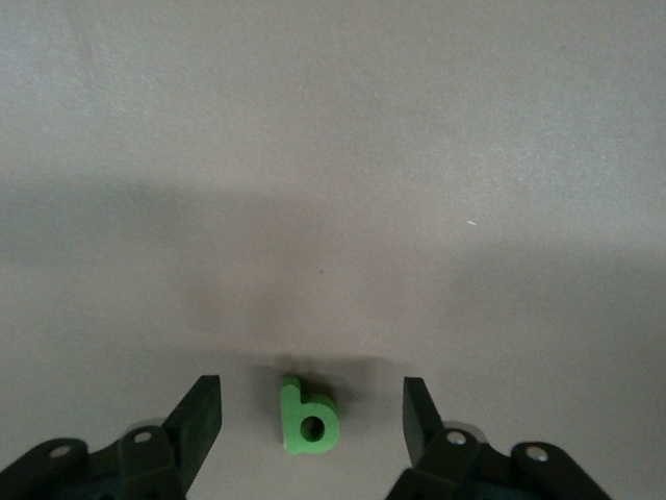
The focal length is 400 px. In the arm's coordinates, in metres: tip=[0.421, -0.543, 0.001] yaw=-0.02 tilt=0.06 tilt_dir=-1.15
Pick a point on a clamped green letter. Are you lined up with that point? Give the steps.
Clamped green letter: at (310, 422)
Spot straight below the gripper: (311, 404)
Error right in the image ≈ -0.001 m
Error up in the image ≈ -0.011 m
Image right, in the arm's axes = (cos(yaw), sin(yaw)) = (cos(-0.02), sin(-0.02)) = (1.000, -0.020)
Image up, in the arm's axes = (-sin(yaw), cos(yaw)) = (0.020, 1.000)
Move = error right × image right + error up × image up = -0.001 × (1.000, -0.020) + (-0.011) × (0.020, 1.000) = (-0.001, -0.011) m
Goal = tip + move = (0.421, -0.543) + (-0.001, -0.011) = (0.420, -0.554) m
Distance to move = √((-0.001)² + (-0.011)²) = 0.011 m
Lined up (within 0.02 m)? 0.011 < 0.02, so yes
